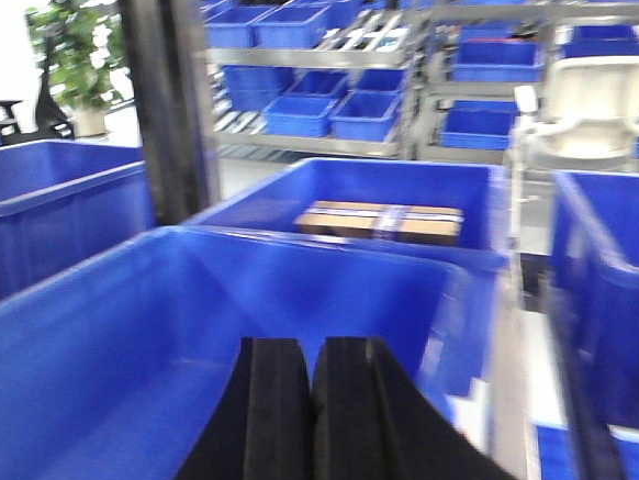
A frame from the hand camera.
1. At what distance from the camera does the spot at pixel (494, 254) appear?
51.9 cm.
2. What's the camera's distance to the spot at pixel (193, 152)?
81.3 cm.
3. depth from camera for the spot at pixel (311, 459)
8.4 cm.
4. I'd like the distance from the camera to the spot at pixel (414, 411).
9.0 cm.
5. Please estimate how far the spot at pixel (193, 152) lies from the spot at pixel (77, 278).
39.5 cm.
